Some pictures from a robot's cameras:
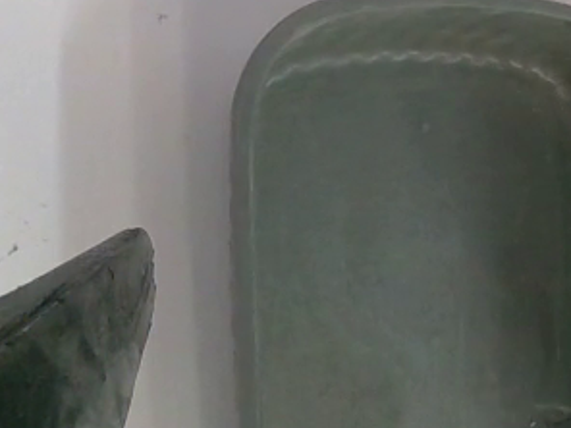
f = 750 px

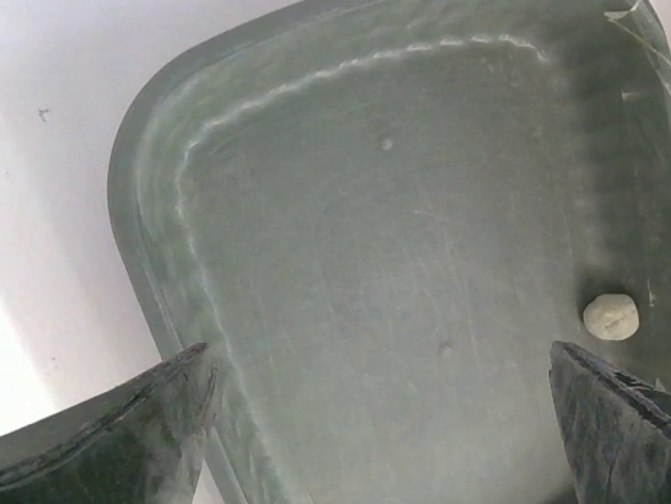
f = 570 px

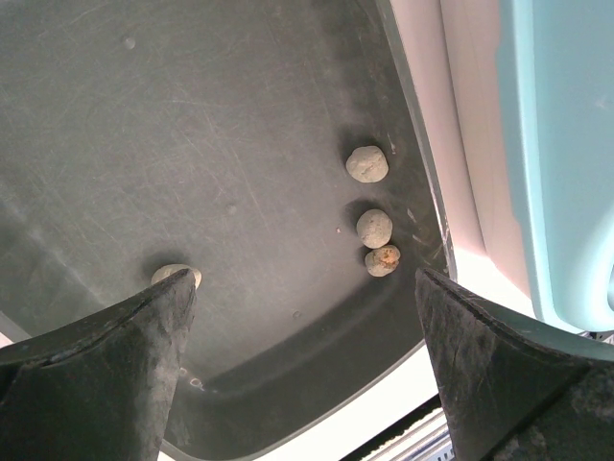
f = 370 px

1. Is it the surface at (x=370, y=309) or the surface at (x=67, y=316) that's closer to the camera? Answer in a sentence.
When the surface at (x=370, y=309) and the surface at (x=67, y=316) are compared by distance to the camera, the closer is the surface at (x=67, y=316).
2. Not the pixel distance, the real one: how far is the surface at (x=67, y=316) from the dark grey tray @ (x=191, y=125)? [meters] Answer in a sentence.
A straight line from the surface at (x=67, y=316) to the dark grey tray @ (x=191, y=125) would be 0.141 m long.
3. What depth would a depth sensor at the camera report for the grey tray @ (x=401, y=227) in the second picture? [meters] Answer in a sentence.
The z-distance from the camera to the grey tray @ (x=401, y=227) in the second picture is 0.294 m.
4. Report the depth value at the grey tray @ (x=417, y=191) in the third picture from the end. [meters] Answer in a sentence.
From the lens, the grey tray @ (x=417, y=191) in the third picture from the end is about 0.408 m away.
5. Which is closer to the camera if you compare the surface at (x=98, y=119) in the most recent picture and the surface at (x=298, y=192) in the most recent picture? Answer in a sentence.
Checking the surface at (x=98, y=119) in the most recent picture against the surface at (x=298, y=192) in the most recent picture, the one with less depth is the surface at (x=98, y=119) in the most recent picture.
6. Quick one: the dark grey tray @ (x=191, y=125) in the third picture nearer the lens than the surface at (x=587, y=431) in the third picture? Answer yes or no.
no
